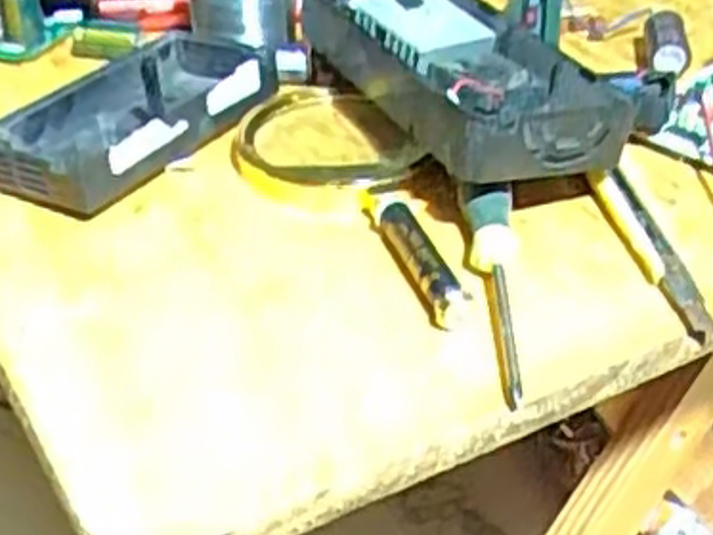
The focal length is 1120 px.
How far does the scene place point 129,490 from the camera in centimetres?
34.4

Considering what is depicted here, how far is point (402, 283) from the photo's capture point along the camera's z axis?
414 mm

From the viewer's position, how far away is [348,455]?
34.5 centimetres

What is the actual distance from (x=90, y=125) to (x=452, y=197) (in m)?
0.150

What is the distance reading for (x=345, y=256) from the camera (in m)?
0.435

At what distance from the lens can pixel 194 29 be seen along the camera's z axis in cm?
54.5

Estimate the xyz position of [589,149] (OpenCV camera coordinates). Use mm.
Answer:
(92, -47, 435)

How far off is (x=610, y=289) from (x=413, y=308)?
0.081 meters

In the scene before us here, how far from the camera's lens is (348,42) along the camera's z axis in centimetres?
49.7

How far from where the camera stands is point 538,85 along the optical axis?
48.2 centimetres

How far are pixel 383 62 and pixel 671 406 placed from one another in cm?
25.0

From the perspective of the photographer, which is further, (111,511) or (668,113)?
(668,113)

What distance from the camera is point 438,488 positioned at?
102.5 centimetres

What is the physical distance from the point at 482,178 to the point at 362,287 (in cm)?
6.3

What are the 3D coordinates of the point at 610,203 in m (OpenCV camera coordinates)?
(0.104, -0.026, 0.449)

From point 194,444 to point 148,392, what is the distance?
3.5cm

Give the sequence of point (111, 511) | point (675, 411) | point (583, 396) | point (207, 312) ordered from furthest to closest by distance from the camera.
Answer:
point (675, 411) → point (207, 312) → point (583, 396) → point (111, 511)

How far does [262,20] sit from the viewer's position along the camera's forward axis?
542 mm

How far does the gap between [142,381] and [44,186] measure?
4.28 inches

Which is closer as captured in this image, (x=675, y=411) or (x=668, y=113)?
(x=668, y=113)

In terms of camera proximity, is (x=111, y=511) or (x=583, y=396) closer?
(x=111, y=511)

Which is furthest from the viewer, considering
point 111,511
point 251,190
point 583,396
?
point 251,190

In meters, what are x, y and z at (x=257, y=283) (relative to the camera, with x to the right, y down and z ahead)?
(-0.037, 0.006, 0.431)
